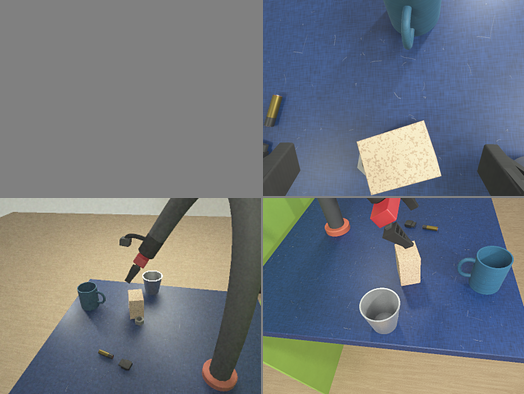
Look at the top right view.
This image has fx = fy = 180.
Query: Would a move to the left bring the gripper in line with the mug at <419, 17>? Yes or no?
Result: no
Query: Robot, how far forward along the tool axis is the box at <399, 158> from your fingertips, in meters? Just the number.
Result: 0.056
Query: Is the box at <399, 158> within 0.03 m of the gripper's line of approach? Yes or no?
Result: no
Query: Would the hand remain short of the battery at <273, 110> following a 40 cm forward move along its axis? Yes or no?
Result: no
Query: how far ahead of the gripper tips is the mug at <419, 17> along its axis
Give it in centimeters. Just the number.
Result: 16.8
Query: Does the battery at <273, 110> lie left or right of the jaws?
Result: left
